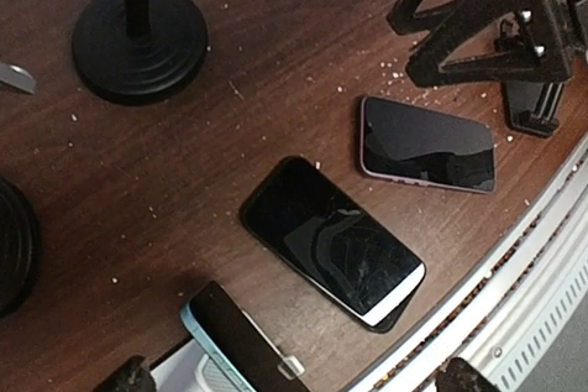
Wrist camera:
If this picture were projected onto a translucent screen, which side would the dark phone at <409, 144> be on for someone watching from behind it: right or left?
left
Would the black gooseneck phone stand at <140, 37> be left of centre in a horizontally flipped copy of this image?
no
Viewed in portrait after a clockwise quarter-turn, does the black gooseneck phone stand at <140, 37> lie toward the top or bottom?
top
